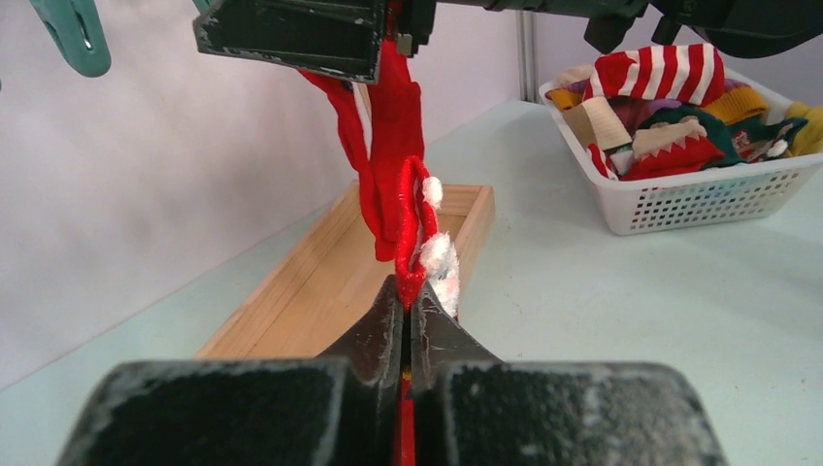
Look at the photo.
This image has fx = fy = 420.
Nudging the white basket at column 733, row 193 so it sits further from the image's vertical centre line means moving it which way, left or right?
Right
To drag the white basket at column 733, row 193 toward the middle of the image, which side of it do you hold, left or right?
Left
